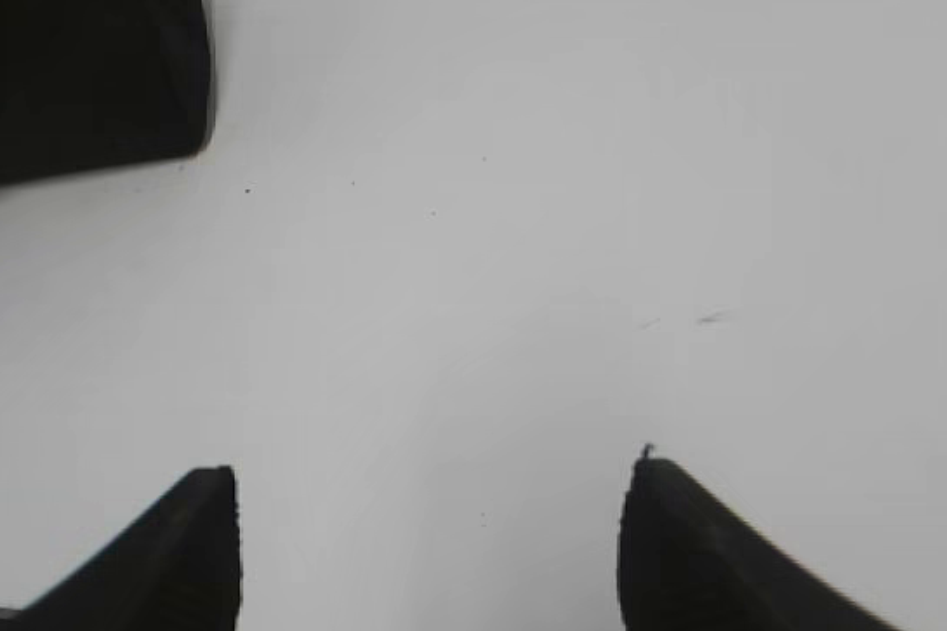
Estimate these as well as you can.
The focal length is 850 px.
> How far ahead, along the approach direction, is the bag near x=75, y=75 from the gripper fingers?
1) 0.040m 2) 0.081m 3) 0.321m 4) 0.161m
3
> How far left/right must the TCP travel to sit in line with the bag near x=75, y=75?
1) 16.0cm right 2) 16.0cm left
2
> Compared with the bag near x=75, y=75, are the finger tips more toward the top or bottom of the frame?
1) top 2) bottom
2
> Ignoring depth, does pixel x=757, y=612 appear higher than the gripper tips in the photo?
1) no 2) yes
1
